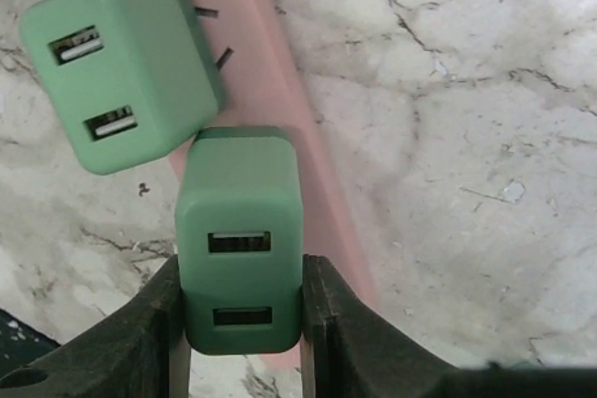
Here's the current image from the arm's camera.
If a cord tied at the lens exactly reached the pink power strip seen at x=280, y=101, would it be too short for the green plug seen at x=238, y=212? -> no
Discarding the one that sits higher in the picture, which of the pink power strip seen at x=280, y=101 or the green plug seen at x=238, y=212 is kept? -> the green plug
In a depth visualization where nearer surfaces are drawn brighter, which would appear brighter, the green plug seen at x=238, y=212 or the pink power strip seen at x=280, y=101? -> the green plug
